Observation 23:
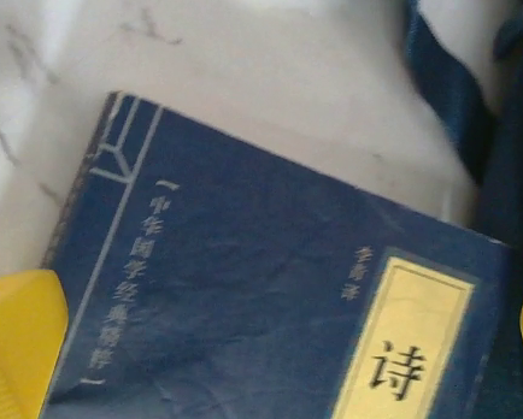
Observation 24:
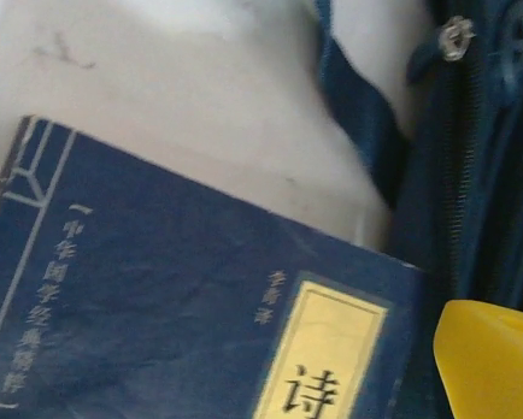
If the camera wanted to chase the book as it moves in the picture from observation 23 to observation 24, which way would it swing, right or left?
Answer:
left
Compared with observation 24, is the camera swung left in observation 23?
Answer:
yes
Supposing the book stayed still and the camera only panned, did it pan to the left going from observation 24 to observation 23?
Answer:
yes
